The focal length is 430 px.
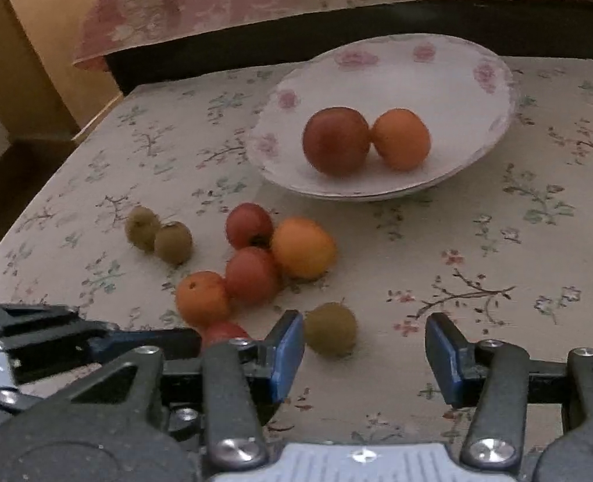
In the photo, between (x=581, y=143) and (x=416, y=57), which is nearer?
(x=581, y=143)

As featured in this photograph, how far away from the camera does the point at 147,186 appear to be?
0.349m

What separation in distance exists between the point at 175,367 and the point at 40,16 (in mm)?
892

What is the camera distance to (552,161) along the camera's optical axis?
0.224 m

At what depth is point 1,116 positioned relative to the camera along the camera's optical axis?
3.249 ft

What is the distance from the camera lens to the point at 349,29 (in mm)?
349

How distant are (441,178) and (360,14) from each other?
0.209 m

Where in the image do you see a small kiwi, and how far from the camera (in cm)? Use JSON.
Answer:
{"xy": [332, 329], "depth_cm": 18.8}

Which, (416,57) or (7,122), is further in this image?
(7,122)

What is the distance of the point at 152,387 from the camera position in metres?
0.077

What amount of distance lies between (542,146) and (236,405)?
0.806ft

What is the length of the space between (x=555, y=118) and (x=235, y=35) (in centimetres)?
31.2

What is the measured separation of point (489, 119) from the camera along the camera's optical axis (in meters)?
0.242

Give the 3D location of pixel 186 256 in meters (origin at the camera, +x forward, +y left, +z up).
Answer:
(0.272, 0.071, -0.010)

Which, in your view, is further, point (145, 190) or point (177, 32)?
point (177, 32)

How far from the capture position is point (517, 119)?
0.256 meters

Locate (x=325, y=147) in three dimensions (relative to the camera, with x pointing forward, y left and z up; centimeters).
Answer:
(24.8, -1.6, 5.4)

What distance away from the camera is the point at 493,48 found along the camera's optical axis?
11.80 inches
